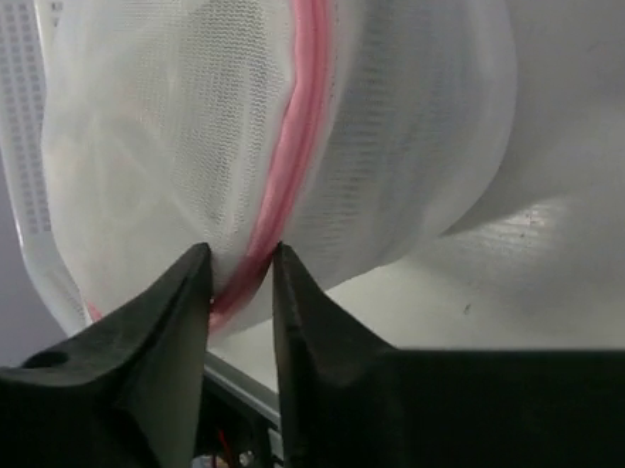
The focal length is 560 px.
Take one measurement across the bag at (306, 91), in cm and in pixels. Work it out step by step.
Actual span ≈ 17.4 cm
Endpoints: (47, 91), (513, 91)
Span in pixels = 513 - 47 = 466 px
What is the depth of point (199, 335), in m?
0.13
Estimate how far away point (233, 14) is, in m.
0.14
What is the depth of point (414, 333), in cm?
28.4
